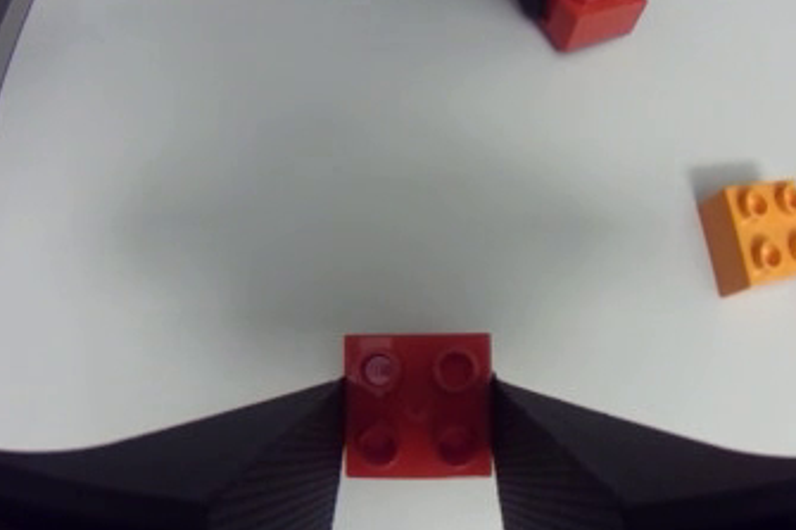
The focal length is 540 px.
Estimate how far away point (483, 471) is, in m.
0.108
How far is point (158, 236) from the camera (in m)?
0.159
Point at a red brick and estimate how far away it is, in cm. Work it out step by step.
Location: (417, 405)
Edge pixels: (417, 333), (417, 478)
Size in the image = 478 − 333 = 145 px
True size ≈ 3.2 cm
Depth = focal length × true size / size in the image = 540 × 3.2 / 145 = 11.9 cm
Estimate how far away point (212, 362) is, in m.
0.150
